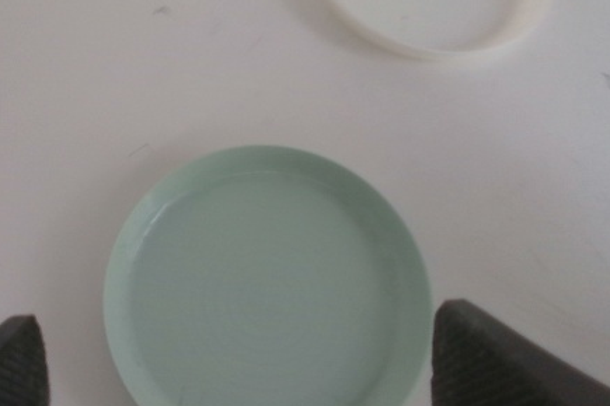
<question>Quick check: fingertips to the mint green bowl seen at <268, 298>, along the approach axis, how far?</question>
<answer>Around 23 cm.</answer>
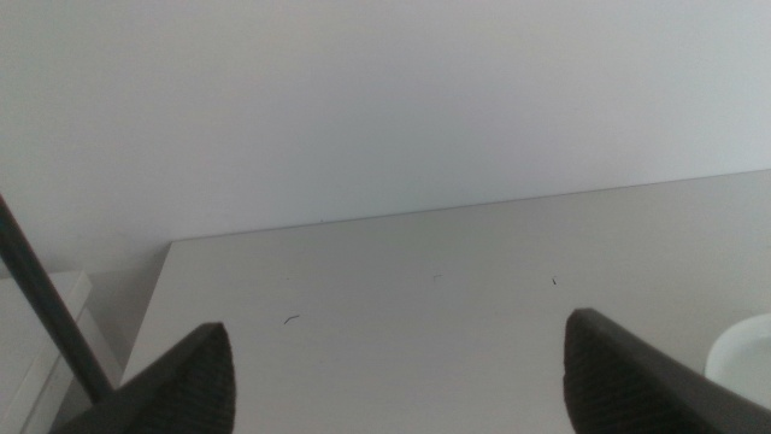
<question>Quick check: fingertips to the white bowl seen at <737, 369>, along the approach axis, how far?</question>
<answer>Around 26 cm.</answer>
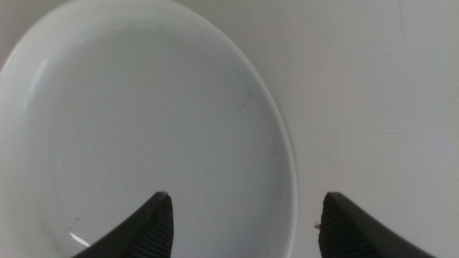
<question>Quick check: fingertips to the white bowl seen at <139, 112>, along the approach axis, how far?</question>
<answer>Around 7 cm.</answer>
